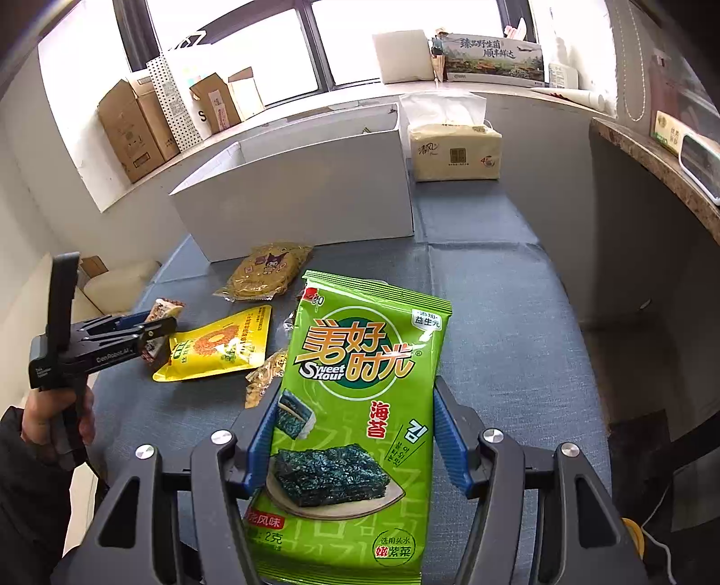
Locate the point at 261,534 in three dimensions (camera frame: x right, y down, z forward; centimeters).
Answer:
(-3.2, 7.5, 6.7)

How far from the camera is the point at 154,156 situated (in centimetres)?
63.7

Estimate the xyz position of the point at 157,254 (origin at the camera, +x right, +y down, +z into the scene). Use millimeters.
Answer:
(-655, -191, 735)

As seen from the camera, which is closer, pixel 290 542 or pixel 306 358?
pixel 290 542

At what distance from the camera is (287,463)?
0.274 ft

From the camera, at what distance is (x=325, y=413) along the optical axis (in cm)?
9.7

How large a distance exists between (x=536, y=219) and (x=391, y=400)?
61.2 centimetres

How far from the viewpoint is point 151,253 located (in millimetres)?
737

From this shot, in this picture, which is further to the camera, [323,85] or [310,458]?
[323,85]

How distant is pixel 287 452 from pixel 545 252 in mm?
297

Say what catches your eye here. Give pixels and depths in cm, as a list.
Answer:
- seaweed bag [360,405]: 9.9 cm
- white box [297,198]: 26.8 cm

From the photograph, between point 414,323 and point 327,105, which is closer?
point 414,323

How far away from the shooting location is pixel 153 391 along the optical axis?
0.748 feet

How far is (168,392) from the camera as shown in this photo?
0.734 feet

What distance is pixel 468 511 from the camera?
0.121 meters

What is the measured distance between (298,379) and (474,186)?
1.215ft

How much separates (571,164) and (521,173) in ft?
0.423

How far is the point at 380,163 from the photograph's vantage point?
0.229 meters
